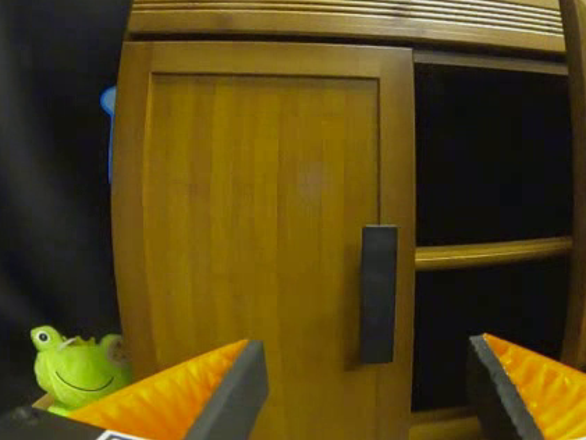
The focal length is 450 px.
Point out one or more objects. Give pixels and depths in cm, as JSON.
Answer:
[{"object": "cabinet", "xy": [366, 4], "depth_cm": 37.4}, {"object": "frog toy", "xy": [78, 364], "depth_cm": 52.0}]

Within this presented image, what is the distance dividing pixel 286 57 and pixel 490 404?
0.356 meters

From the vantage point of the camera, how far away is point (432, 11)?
375 mm

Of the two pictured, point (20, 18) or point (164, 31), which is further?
point (20, 18)

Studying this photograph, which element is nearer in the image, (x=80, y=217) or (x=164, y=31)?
(x=164, y=31)

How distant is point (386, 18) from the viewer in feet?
1.231

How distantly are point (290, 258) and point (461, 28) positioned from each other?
0.303 meters

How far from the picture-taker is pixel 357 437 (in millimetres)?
444

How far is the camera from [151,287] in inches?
15.82

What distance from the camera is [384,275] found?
374 millimetres

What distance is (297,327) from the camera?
416mm

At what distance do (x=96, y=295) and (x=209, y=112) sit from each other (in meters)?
0.638

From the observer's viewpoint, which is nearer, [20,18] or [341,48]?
[341,48]

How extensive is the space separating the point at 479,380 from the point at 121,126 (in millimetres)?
361

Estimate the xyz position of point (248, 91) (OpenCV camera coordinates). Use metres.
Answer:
(-0.042, -0.130, 0.384)

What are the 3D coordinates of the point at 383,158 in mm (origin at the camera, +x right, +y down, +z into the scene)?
(82, -63, 392)

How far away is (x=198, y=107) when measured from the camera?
1.266 feet

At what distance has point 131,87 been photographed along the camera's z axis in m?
0.376
